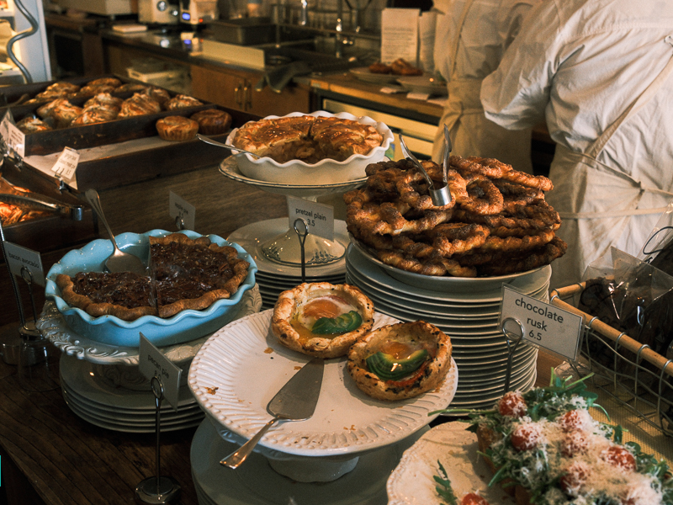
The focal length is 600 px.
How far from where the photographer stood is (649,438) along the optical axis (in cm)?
84

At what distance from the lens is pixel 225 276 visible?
3.76 ft

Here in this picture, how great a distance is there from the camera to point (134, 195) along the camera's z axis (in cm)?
179

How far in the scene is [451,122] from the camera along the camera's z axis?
285cm

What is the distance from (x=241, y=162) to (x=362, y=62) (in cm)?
295

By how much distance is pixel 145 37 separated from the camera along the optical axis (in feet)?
16.3

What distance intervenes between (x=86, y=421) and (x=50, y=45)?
5762mm

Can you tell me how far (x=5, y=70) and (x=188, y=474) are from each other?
2679 mm

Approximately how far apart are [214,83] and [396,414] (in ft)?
13.1

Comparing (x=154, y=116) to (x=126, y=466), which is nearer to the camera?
(x=126, y=466)

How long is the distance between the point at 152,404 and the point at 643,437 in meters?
0.78

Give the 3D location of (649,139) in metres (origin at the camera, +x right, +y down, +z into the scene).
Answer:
(0.99, -0.36, 1.92)

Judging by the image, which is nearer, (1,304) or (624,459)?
(624,459)

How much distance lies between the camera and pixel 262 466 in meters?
0.90

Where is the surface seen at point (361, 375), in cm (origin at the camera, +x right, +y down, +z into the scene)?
(3, 17, 82)

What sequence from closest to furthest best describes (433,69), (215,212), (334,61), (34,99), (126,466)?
(126,466) → (215,212) → (34,99) → (433,69) → (334,61)

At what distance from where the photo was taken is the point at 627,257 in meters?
0.96

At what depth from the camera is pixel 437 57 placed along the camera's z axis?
2.96 metres

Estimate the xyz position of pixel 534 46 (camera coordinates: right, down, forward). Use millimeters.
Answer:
(642, -667, 1965)

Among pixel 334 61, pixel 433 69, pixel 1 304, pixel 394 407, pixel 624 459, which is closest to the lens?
pixel 624 459

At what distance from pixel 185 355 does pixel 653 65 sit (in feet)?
5.40

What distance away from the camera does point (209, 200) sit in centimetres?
191

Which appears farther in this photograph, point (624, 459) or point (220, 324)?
point (220, 324)
